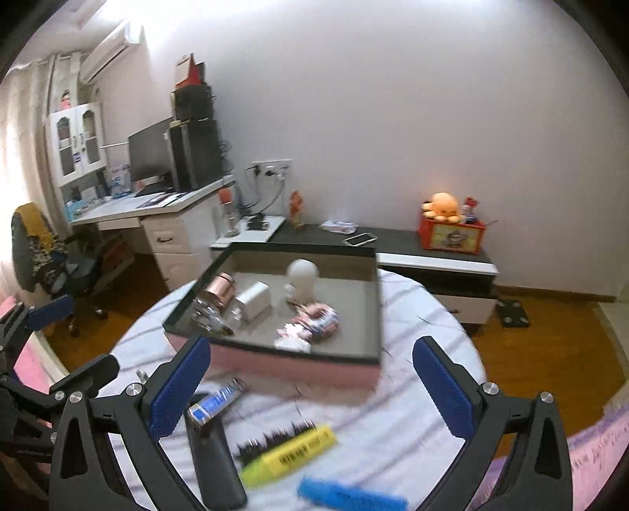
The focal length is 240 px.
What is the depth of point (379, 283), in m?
0.334
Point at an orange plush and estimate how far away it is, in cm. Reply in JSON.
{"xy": [442, 208], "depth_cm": 100.1}
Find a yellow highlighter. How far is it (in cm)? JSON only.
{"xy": [291, 454], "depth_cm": 18.0}
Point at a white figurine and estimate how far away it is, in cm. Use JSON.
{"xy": [302, 274], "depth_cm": 34.9}
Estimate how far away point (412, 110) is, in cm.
94.9
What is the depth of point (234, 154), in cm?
130.2
